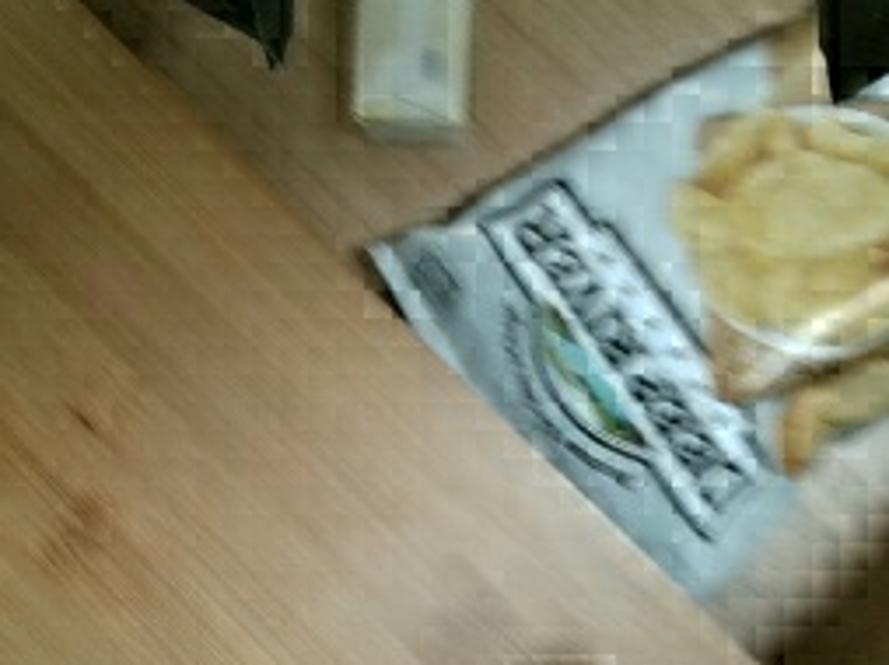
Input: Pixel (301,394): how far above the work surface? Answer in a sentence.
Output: It's 0.0 centimeters up.
